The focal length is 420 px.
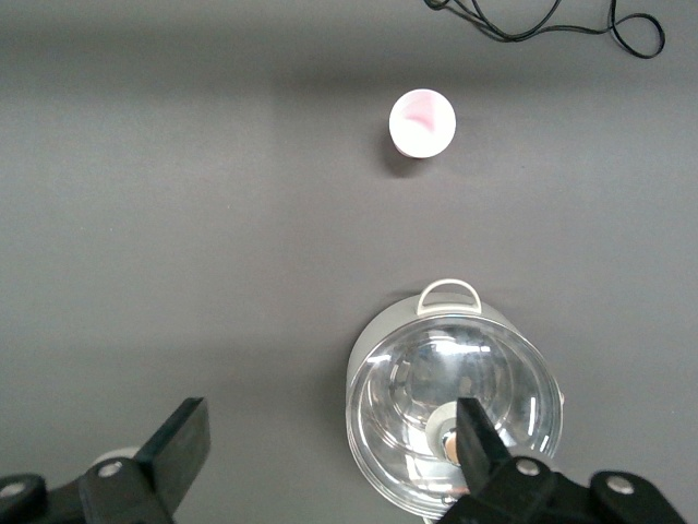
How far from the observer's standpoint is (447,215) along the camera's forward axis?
1.886 ft

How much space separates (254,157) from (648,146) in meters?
0.529

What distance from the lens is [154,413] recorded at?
0.613m

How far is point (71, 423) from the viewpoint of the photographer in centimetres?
61.7

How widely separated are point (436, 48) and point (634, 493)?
573 mm

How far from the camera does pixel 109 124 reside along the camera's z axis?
22.52 inches

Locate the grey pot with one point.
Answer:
(448,411)

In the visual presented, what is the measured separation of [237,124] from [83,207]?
246 millimetres

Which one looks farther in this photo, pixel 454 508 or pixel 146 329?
pixel 146 329

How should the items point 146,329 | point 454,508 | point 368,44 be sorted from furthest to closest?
point 146,329 > point 368,44 > point 454,508

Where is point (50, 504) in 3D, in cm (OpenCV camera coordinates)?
(-7.2, 5.8, 10.0)

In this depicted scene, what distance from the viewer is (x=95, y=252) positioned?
1.938 feet

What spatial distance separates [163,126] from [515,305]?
1.779ft

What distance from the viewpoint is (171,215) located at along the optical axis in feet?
1.911

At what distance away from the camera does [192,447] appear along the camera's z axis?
5.41 inches

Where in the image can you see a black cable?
[577, 28]

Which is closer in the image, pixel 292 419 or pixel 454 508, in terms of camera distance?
pixel 454 508

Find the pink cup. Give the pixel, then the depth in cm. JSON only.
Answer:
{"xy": [423, 122], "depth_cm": 55.8}

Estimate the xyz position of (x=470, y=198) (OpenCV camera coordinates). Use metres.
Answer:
(0.160, -0.089, 0.572)

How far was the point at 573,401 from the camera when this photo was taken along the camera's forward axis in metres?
0.597
